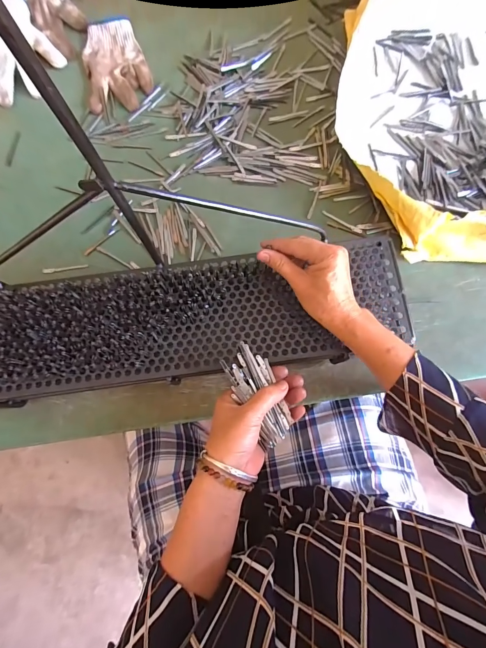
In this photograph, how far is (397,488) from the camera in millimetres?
428

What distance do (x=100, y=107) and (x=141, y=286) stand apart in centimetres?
37.4

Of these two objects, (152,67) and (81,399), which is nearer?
(81,399)

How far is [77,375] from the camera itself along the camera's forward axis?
0.379 m

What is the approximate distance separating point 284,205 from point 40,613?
4.365ft

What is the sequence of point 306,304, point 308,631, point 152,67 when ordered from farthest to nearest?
point 152,67 > point 306,304 > point 308,631

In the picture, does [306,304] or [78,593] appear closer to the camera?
[306,304]

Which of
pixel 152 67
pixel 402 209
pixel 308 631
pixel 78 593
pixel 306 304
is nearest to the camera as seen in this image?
pixel 308 631

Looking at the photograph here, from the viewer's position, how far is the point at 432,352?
451 millimetres

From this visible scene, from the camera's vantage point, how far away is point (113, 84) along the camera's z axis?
0.550 m

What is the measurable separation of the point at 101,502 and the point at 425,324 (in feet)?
3.478

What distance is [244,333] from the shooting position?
38.6 centimetres

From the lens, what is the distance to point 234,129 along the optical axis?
52.9 cm

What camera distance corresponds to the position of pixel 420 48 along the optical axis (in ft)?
1.825

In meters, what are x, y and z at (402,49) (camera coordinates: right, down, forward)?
(0.283, -0.484, 0.563)

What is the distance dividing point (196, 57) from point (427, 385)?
64.6cm

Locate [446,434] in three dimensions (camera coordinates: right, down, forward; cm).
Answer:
(18.9, 10.3, 29.6)

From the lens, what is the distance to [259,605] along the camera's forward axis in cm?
22.8

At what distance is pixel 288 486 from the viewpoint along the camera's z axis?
1.396 ft

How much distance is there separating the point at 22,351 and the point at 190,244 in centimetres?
26.2

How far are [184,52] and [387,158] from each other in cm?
40.5

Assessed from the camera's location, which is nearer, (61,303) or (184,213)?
(61,303)

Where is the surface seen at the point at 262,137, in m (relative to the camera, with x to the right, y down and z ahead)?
(0.033, -0.310, 0.530)
